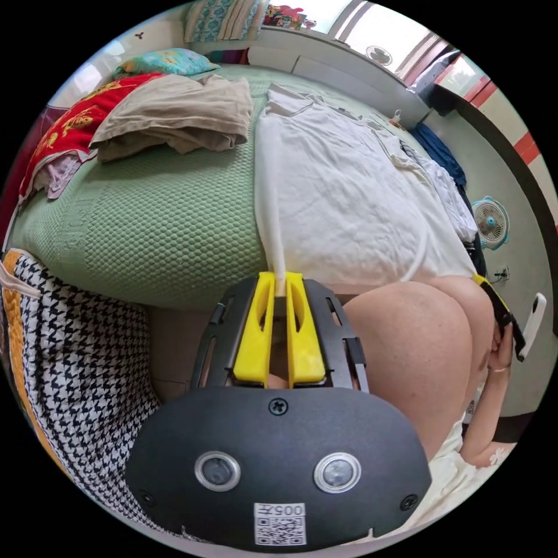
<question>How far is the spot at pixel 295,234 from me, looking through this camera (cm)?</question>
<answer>20.7 centimeters.</answer>
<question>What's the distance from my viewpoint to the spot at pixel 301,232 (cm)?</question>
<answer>20.9 centimeters.</answer>
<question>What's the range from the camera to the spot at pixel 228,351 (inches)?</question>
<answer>2.7 inches.</answer>
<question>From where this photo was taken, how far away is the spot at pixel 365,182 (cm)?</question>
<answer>26.7 centimeters.</answer>
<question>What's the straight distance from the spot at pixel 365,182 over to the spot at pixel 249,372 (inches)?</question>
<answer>14.3 inches.</answer>
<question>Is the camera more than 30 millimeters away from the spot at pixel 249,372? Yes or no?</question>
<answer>Yes.</answer>
